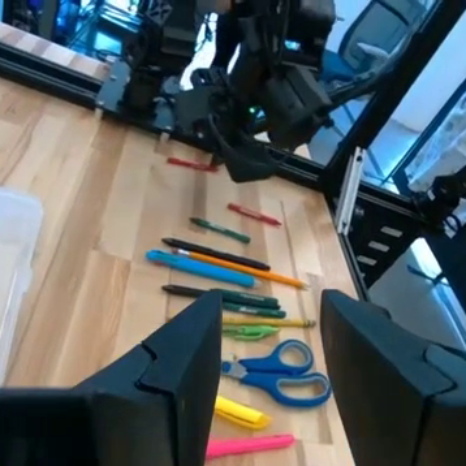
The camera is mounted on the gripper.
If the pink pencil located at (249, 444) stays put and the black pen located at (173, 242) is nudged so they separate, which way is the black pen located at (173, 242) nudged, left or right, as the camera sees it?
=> Left.
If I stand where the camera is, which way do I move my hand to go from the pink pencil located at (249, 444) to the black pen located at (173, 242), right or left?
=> Left.
